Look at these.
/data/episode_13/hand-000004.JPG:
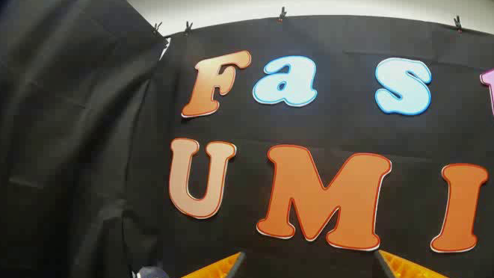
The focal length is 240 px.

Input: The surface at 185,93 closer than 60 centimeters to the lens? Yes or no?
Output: no
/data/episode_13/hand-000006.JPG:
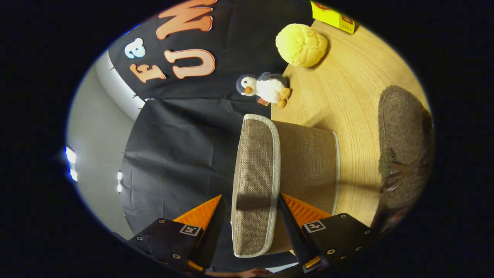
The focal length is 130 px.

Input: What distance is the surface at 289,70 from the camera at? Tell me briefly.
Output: It's 44.3 centimeters away.
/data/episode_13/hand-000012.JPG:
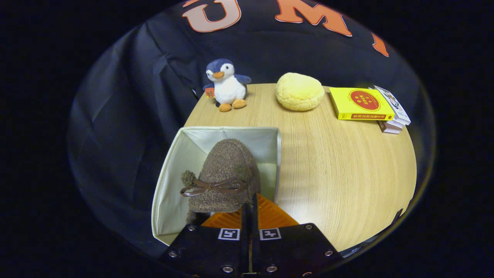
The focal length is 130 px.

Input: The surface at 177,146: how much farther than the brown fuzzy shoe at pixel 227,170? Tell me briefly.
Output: Roughly 7.2 centimeters farther from the camera.
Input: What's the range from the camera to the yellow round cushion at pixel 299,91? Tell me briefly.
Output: About 33.3 centimeters.
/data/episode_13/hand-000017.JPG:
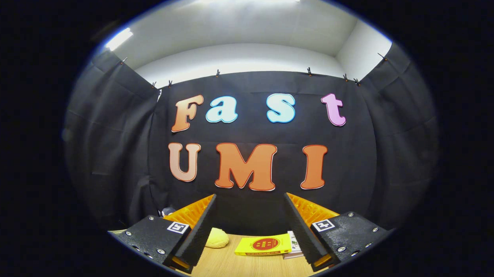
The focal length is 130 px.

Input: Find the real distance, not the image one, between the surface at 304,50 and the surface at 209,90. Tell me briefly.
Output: About 139.5 centimeters apart.
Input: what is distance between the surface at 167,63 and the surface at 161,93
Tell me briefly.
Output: Looks like 87.1 centimeters.
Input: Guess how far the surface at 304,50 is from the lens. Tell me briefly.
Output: That's 121.4 centimeters.
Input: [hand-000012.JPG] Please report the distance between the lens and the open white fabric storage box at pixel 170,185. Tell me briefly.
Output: The open white fabric storage box at pixel 170,185 sits about 19.1 centimeters away.
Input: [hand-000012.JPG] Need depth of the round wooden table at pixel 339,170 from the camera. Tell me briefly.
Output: The depth is 28.5 centimeters.
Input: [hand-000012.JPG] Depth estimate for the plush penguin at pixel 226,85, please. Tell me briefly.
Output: Depth: 39.8 centimeters.
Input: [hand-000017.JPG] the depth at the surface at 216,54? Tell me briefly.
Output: That's 133.1 centimeters.
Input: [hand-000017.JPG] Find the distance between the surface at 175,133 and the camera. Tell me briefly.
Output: I'd say 96.8 centimeters.
